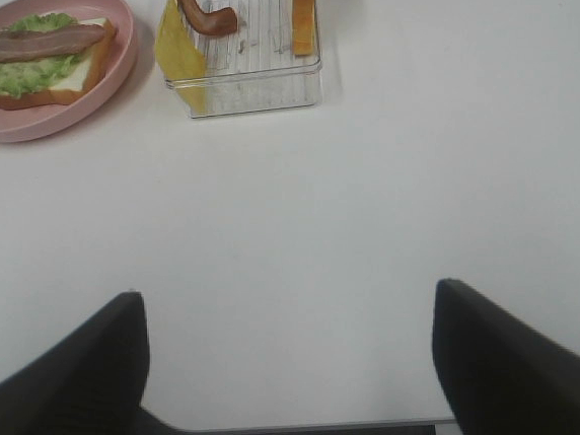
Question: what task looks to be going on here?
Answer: Probably handling or sorting food items

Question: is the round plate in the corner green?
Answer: No, the round plate in the corner is pink.

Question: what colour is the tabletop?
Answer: The tabletop is white.

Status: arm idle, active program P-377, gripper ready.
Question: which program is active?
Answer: P-377

Question: Okay, the spot at pixel x=113, y=15 versus the food tray at x=252, y=90: which one's closer to the camera?
Answer: food tray at x=252, y=90

